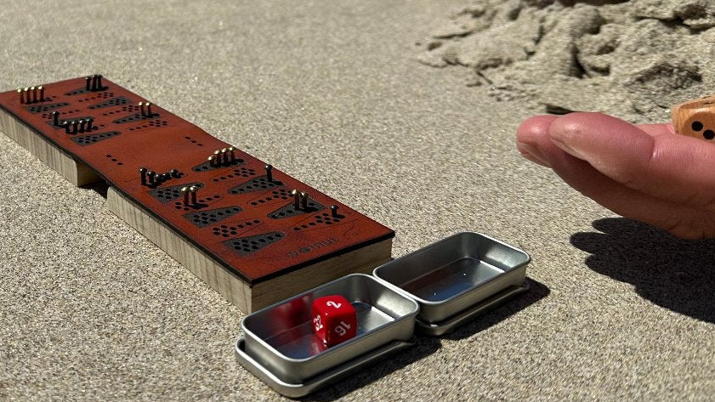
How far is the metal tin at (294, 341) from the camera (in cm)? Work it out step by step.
Edge pixels: (247, 368), (414, 299)
True size ~ 7.4 cm
Size in the image = sqrt((414 - 247)**2 + (368 - 299)**2) = 181 px
Focal length ~ 1110 px
Distance = focal length * true size / size in the image = 1110 * 7.4 / 181 = 45.4 cm
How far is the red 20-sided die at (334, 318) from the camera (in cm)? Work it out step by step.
Edge pixels: (332, 295), (332, 345)
True size ~ 2.0 cm
Size in the image = 345 - 295 = 50 px
Distance = focal length * true size / size in the image = 1110 * 2.0 / 50 = 44.4 cm
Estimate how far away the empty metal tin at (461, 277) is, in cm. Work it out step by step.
Edge pixels: (416, 322), (530, 256)
True size ~ 5.9 cm
Size in the image = sqrt((530 - 416)**2 + (322 - 256)**2) = 132 px
Distance = focal length * true size / size in the image = 1110 * 5.9 / 132 = 49.6 cm
